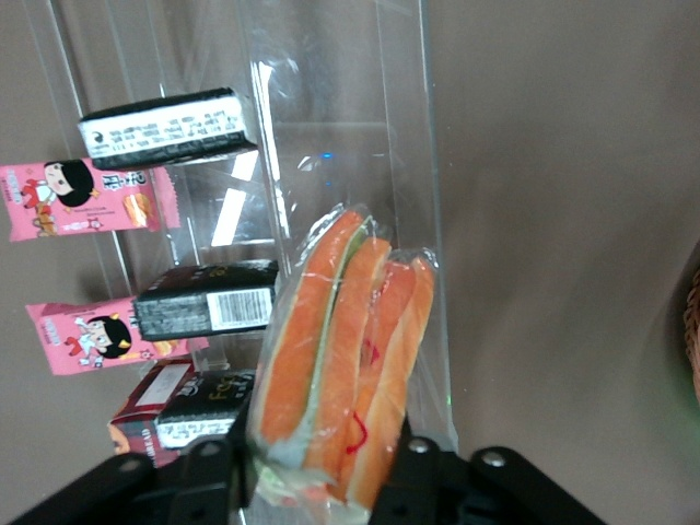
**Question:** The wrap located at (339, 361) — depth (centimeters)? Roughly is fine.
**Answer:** Approximately 13 cm.

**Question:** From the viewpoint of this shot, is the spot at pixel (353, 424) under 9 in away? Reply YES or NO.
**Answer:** YES

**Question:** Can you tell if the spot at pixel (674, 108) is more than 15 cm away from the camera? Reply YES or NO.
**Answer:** YES

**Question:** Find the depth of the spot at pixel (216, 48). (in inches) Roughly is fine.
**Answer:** Roughly 12 in from the viewpoint.

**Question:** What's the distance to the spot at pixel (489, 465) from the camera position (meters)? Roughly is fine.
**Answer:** The spot at pixel (489, 465) sits about 0.10 m away.

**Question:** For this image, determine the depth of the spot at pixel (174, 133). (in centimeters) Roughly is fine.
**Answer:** 19 cm, roughly.

